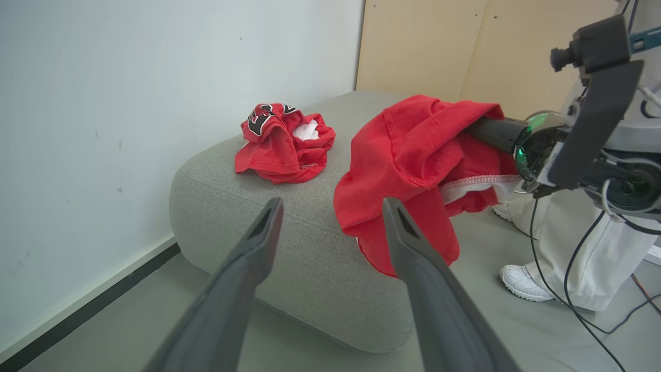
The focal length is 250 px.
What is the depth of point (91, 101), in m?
0.428
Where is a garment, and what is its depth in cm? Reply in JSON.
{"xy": [421, 163], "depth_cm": 21.6}
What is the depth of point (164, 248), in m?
0.654
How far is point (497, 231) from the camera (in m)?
0.941
